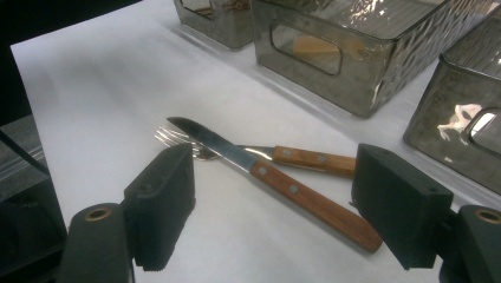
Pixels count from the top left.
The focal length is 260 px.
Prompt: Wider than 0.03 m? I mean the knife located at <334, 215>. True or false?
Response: false

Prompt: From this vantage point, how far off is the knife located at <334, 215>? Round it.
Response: Maybe 0.17 m.

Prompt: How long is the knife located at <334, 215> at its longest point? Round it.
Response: Roughly 0.19 m.

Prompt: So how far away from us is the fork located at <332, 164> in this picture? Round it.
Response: About 0.19 m.

